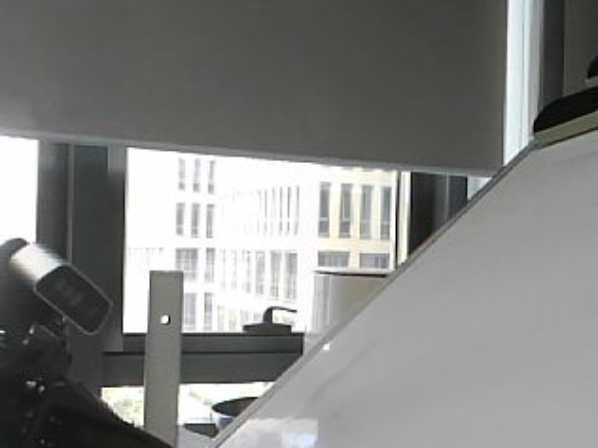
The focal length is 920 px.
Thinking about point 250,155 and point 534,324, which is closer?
point 534,324

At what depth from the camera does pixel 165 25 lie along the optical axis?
1.61 meters

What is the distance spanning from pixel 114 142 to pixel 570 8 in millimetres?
841

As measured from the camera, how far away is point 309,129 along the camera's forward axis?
67.04 inches

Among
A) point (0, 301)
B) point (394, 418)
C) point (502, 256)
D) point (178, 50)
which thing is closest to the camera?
point (0, 301)

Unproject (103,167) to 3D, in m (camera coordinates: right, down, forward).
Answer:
(-0.393, -0.113, 1.928)

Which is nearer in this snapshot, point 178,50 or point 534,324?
point 534,324

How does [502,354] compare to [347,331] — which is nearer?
[502,354]

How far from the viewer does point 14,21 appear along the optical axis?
5.019 feet

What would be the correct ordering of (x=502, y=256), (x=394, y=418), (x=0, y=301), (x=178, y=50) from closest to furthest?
1. (x=0, y=301)
2. (x=394, y=418)
3. (x=502, y=256)
4. (x=178, y=50)

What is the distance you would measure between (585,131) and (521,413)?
0.50m

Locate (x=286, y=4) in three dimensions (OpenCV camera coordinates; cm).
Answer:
(-2.0, -38.5, 167.4)

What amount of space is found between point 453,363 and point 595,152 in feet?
1.11

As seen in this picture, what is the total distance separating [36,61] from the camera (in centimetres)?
154.6

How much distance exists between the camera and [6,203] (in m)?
1.90

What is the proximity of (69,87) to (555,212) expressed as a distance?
0.92 metres

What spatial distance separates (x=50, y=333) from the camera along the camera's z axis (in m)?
0.52

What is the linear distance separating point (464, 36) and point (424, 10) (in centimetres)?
9.6

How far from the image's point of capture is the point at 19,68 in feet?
5.05

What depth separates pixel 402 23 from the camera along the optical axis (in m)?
1.75

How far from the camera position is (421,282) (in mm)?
1032

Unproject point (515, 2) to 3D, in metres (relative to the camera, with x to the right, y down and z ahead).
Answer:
(0.420, -0.427, 1.802)

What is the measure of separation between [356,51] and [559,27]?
0.39m
